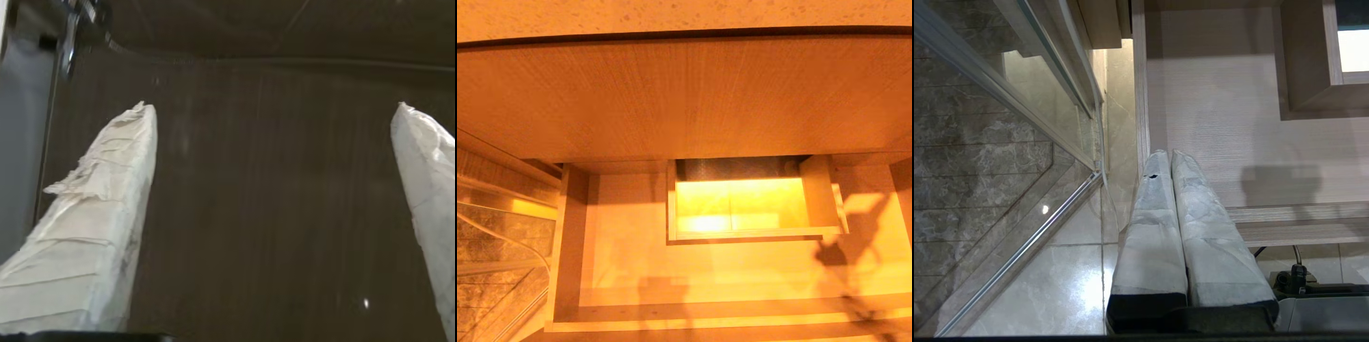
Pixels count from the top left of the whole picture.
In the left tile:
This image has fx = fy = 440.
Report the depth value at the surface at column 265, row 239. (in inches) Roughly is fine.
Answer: The surface at column 265, row 239 is at a depth of 49in.
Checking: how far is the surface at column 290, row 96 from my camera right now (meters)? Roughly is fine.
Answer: Seen from the camera, the surface at column 290, row 96 lies at a depth of 1.23m.
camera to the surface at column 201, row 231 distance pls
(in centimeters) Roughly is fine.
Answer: Looking through the camera, the surface at column 201, row 231 is about 123cm away.
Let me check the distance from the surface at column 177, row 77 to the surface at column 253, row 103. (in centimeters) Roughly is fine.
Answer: The 3D distance between the surface at column 177, row 77 and the surface at column 253, row 103 comes to 22cm.
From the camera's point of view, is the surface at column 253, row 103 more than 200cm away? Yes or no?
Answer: No
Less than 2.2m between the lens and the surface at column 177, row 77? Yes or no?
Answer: Yes
